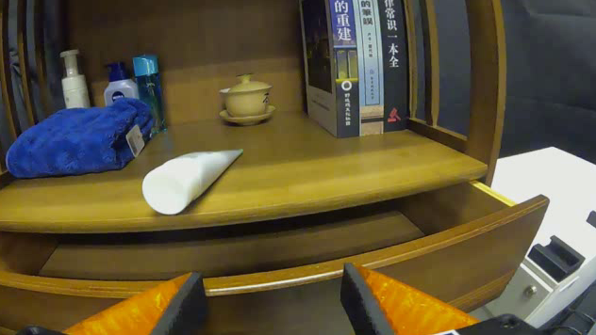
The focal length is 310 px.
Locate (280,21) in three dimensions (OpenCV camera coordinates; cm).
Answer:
(-2.7, -31.5, 51.9)

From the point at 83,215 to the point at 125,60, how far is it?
401 millimetres

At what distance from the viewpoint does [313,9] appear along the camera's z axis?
397 mm

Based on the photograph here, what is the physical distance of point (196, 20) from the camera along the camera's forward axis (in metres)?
0.484

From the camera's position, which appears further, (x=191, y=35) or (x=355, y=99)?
(x=191, y=35)

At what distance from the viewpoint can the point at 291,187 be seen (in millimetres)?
271

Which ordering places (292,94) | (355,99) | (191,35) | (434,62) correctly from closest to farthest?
1. (434,62)
2. (355,99)
3. (191,35)
4. (292,94)

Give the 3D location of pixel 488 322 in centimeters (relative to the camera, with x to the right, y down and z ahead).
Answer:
(6.2, 5.7, 7.2)

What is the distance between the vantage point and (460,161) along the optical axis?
29.7cm

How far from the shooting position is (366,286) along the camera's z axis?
0.408ft

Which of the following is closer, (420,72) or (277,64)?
(420,72)

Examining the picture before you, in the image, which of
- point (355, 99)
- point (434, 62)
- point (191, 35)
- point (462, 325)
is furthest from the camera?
point (191, 35)

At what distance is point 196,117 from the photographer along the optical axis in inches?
22.13

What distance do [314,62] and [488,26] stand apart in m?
0.285

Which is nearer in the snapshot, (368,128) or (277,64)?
(368,128)

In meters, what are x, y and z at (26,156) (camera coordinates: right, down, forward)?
(-0.343, -0.011, 0.281)

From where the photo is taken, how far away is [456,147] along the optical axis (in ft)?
1.058

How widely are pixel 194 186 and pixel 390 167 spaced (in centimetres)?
18.7

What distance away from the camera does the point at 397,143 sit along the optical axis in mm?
366

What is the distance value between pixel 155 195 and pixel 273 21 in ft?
1.510

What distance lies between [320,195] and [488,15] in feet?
0.824

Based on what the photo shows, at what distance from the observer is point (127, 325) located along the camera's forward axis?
0.085 metres

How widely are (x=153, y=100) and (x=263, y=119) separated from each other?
0.197m
